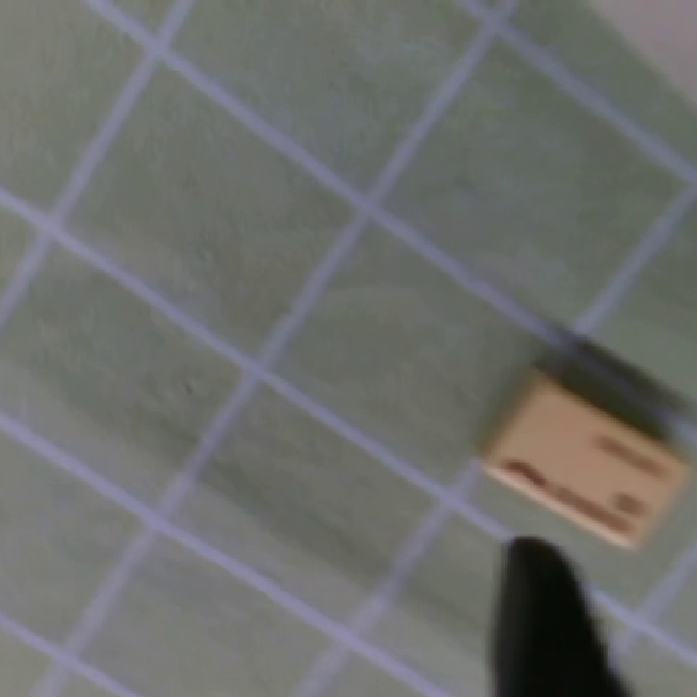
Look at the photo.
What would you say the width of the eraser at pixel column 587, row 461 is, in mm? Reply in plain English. The eraser at pixel column 587, row 461 is approximately 23 millimeters in width.
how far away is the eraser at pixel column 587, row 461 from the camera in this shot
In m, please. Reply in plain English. From the lens, the eraser at pixel column 587, row 461 is about 0.184 meters away.
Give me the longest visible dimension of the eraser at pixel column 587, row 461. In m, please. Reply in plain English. End to end, the eraser at pixel column 587, row 461 spans about 0.039 meters.
